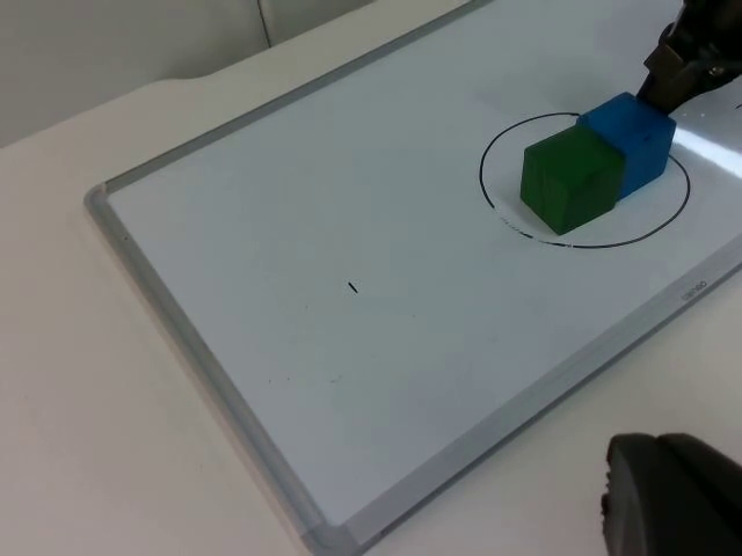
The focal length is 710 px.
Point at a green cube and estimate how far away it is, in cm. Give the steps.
Position in the image: (573, 170)
Endpoints: (522, 201), (622, 154)
Span in pixels = sqrt((622 - 522)^2 + (201 - 154)^2) = 110 px
True span ≈ 7.7 cm
Distance from the camera = focal length * true span / span in pixels = 710 * 7.7 / 110 = 49.7 cm
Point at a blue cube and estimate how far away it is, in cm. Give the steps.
Position in the image: (638, 130)
Endpoints: (614, 99), (656, 177)
Span in pixels = sqrt((656 - 614)^2 + (177 - 99)^2) = 89 px
True span ≈ 6.7 cm
Distance from the camera = focal length * true span / span in pixels = 710 * 6.7 / 89 = 53.4 cm
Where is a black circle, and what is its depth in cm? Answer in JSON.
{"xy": [554, 243], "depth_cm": 51.2}
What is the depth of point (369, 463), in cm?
41.8
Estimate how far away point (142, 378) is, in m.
0.48
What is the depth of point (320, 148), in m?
0.61
